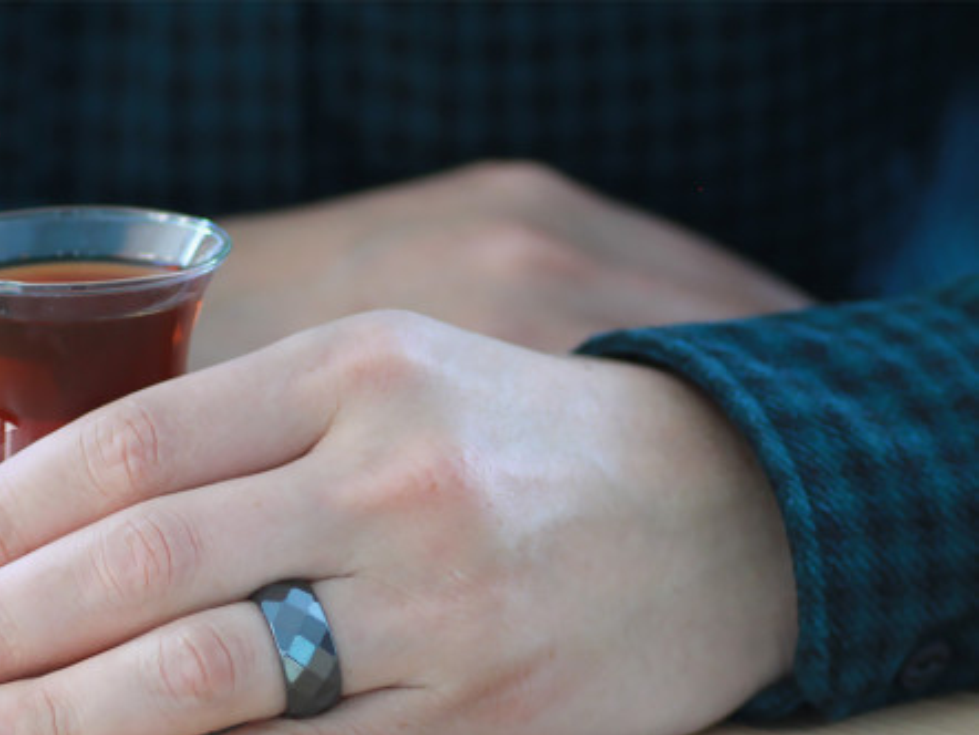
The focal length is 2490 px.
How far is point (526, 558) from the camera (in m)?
0.437
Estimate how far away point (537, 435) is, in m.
0.446
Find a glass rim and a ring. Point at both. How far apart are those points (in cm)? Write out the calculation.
Glass rim: at (67, 286), depth ≈ 41.3 cm
Ring: at (302, 647), depth ≈ 42.3 cm
Offset across the image ≈ 7.2 cm
Depth offset = 42.3 − 41.3 = 1.0 cm
Distance = √(offset across the image² + depth offset²) = √(7.2² + 1.0²) = 7.3 cm
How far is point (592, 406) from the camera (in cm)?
45.4
